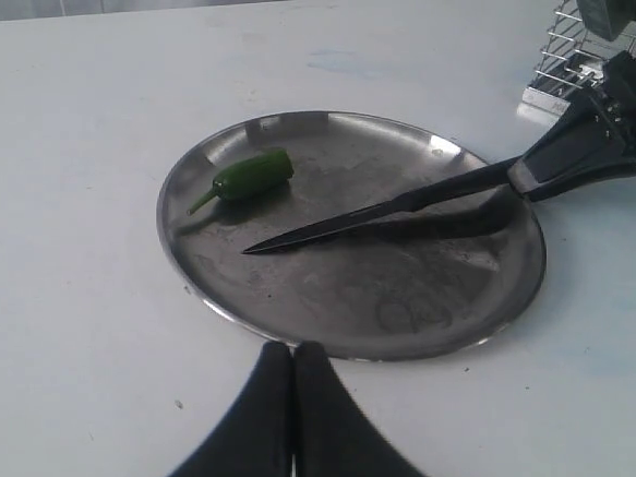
The answer for where the plate at [374, 318] is vertically in the image relative to the pepper is down.
Taking the pepper as reference, the plate at [374, 318] appears on the right side in the photo.
